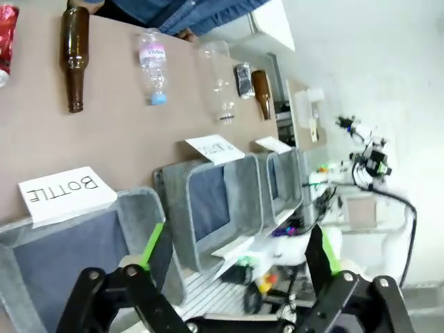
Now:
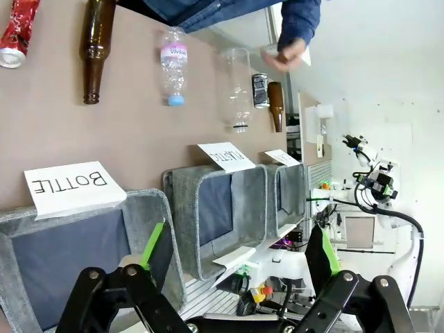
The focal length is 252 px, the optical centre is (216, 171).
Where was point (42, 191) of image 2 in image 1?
[37, 199]
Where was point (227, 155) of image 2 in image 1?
[215, 147]
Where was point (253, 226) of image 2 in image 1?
[250, 215]
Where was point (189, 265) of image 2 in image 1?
[187, 259]
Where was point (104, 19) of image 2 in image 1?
[80, 30]
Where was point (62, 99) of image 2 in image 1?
[48, 111]
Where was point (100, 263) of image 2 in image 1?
[100, 263]
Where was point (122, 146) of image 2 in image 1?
[110, 149]
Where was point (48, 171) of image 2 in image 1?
[42, 181]
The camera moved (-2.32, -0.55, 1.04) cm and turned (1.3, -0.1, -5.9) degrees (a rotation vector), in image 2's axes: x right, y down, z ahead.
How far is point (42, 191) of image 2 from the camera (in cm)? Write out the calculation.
In image 1: (37, 199)
Lens distortion: too large to triangulate
Estimated depth: about 26.4 cm
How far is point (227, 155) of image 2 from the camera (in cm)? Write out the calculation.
In image 1: (215, 147)
Lens distortion: small
Corrected for the turn = (215, 147) rotated by (-1.3, 0.1, 5.9) degrees = (218, 153)
Parallax in x = 218 - 227 = -9 px, too small to triangulate
Estimated depth: about 63.1 cm
